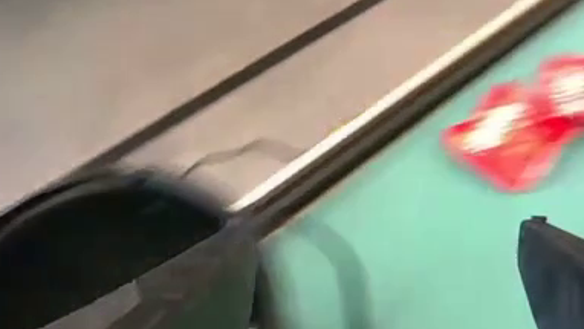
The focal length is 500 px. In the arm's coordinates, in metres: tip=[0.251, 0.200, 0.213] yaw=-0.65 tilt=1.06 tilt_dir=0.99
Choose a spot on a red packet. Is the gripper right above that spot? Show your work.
Red packet: at (509, 141)
Where the gripper would land: below the picture
Offset right in the picture ≈ 0.088 m
Offset up in the picture ≈ 0.191 m
Picture right, in the arm's axes = (cos(yaw), sin(yaw)) = (cos(-0.65), sin(-0.65)) = (0.796, -0.605)
Picture up, in the arm's axes = (-sin(yaw), cos(yaw)) = (0.605, 0.796)
Move = offset right × picture right + offset up × picture up = 0.088 × (0.796, -0.605) + 0.191 × (0.605, 0.796) = (0.186, 0.099) m
Target = tip + move = (0.251, 0.200) + (0.186, 0.099) = (0.437, 0.299) m
Distance to move = √(0.186² + 0.099²) = 0.211 m
Lined up (within 0.02 m)? 0.211 ≥ 0.02, so no
